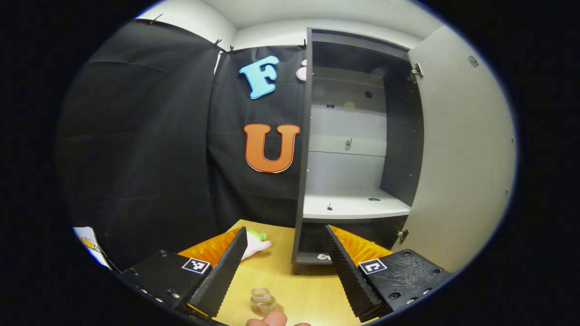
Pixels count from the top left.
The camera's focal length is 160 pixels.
What's the spatial distance between the surface at (x=379, y=130) and the surface at (x=196, y=139) in mm? Just the number.
916
Length of the straight line joining the surface at (x=227, y=154) and the surface at (x=229, y=98) in mm? Just the number.
394
Camera-to-surface at (x=410, y=236) range in mm? Just the number.
295
How far is the surface at (x=194, y=143) from where the picture was taken in mm? Just the number.
735
distance from camera to the surface at (x=196, y=139) in mm? Just the number.
744
Out of the surface at (x=229, y=98) and the surface at (x=178, y=113), which is closer in?
surface at (x=178, y=113)
The surface at (x=227, y=154) is further than the surface at (x=379, y=130) by how much in mm? Just the number.
273
How far do you reckon the surface at (x=178, y=113) is from the surface at (x=410, y=236) in mm? Just the number.
1106
